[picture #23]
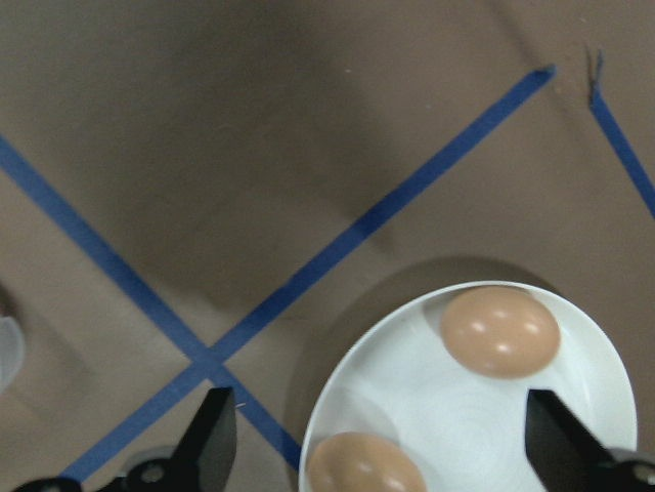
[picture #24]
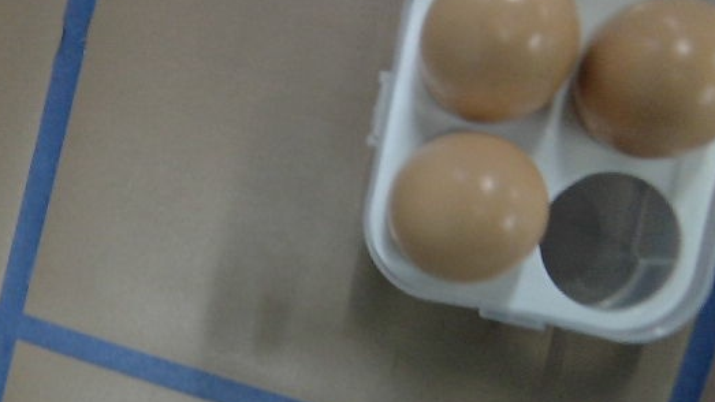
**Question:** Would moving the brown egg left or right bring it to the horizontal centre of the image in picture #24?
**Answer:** left

